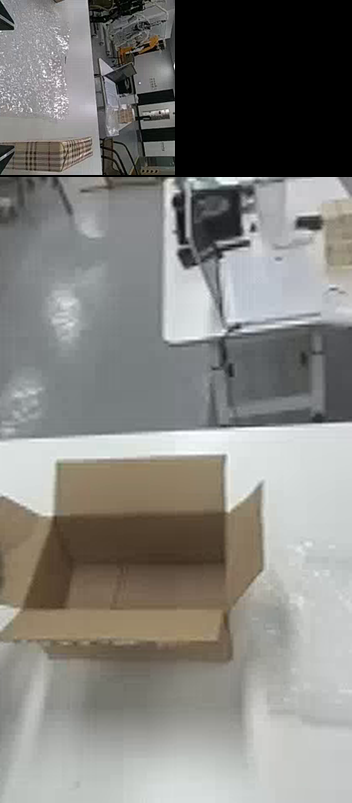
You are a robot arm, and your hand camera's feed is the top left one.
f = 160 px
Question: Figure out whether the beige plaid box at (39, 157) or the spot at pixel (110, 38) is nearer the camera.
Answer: the beige plaid box at (39, 157)

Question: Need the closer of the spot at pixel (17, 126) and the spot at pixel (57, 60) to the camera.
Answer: the spot at pixel (17, 126)

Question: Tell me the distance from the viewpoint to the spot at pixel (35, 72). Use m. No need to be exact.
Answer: ~0.30 metres

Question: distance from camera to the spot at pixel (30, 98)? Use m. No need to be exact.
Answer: ~0.28 metres

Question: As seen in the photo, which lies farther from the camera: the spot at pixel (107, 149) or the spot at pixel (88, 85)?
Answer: the spot at pixel (107, 149)

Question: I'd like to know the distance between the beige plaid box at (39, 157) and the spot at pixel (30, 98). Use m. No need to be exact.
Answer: ~0.13 metres

